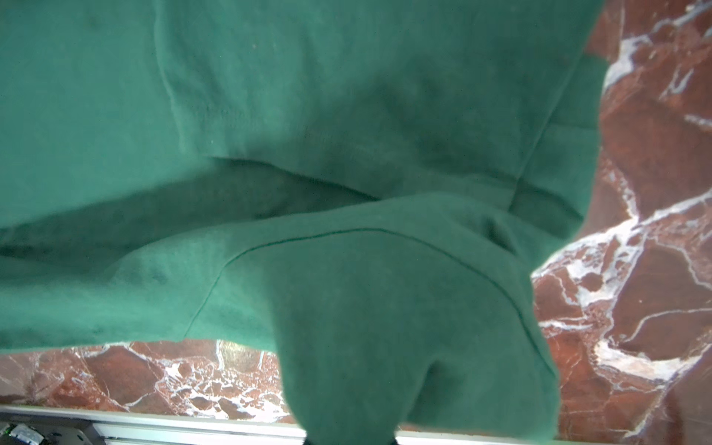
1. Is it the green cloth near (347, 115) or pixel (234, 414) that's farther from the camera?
My answer is pixel (234, 414).
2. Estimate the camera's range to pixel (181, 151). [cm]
14.6 cm, roughly.
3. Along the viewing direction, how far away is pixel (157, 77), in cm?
13.7 cm.
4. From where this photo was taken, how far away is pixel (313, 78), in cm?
Around 12.5 cm.
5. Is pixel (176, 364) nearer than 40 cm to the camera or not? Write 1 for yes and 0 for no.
1
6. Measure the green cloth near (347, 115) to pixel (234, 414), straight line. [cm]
The distance is about 29.7 cm.
